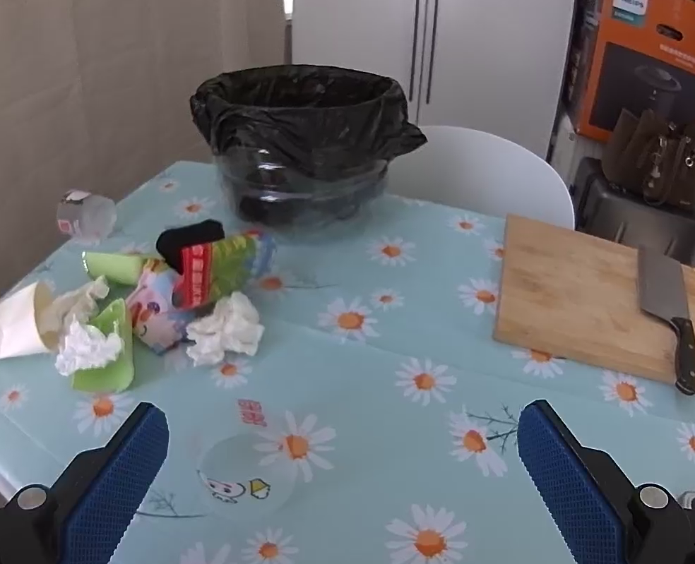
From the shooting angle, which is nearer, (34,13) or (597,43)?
(34,13)

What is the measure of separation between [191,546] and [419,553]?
0.540 ft

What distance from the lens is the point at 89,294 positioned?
417 mm

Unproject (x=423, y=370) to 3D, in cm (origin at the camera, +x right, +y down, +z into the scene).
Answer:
(7.1, 8.3, 39.7)

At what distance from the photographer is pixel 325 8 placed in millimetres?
1343

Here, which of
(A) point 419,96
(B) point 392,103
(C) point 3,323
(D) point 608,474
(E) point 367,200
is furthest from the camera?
(A) point 419,96

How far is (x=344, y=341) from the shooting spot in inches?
16.73

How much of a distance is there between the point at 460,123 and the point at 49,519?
5.253 ft

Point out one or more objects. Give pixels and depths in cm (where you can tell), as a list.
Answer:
- clear plastic lid [247,476]
- cleaver [667,313]: 42.8 cm
- cutting board [607,303]: 45.3 cm

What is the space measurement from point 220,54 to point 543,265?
1041 millimetres

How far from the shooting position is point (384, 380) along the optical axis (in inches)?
15.25

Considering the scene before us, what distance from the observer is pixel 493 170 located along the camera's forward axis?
706 mm

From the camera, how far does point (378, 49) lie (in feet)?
4.545

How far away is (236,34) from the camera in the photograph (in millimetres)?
1112

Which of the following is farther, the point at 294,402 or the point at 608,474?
the point at 294,402

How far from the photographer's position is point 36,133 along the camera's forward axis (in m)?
0.610

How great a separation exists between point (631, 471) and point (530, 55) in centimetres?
136.1

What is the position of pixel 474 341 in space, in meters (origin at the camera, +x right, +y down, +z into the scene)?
(0.130, 0.060, 0.427)
